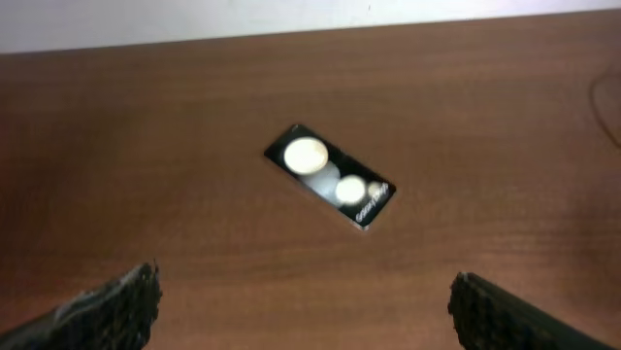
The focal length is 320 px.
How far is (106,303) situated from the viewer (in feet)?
0.235

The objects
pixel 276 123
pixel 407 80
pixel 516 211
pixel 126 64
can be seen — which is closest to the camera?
pixel 516 211

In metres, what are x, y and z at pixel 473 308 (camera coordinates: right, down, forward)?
(0.045, 0.037, 0.088)

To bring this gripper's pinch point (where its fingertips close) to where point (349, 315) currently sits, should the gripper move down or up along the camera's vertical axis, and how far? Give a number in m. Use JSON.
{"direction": "down", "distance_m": 0.106}

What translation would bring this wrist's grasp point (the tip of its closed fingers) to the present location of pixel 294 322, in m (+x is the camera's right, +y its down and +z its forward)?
(-0.016, 0.112, 0.217)

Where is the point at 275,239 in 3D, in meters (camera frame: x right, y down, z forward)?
(-0.041, 0.072, 0.358)

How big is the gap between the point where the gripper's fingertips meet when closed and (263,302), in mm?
252

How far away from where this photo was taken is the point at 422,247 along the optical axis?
0.346 m

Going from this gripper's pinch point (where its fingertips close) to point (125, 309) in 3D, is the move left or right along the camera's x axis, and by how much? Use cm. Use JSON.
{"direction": "left", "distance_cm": 4.6}

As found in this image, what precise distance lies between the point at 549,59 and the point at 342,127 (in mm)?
356

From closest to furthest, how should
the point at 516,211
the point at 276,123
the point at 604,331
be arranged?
the point at 604,331 → the point at 516,211 → the point at 276,123

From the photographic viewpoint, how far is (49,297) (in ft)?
1.095

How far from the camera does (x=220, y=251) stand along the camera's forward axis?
353 millimetres

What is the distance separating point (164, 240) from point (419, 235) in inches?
11.47

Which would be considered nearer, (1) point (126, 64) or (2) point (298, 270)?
(2) point (298, 270)

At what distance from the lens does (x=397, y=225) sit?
36.0cm

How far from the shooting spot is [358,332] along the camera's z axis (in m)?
0.305

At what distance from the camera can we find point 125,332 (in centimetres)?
8.1

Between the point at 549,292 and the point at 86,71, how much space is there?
71.1cm

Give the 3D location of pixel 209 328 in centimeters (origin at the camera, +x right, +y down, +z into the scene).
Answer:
(-10.2, 15.2, 31.3)

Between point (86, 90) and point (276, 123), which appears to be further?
point (86, 90)

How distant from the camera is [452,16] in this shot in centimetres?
54.6

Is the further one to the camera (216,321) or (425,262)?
(425,262)

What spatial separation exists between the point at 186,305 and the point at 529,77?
1.834 feet

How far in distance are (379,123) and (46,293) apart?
0.441 metres

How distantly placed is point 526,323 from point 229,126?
16.69 inches

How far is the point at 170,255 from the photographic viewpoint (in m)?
0.353
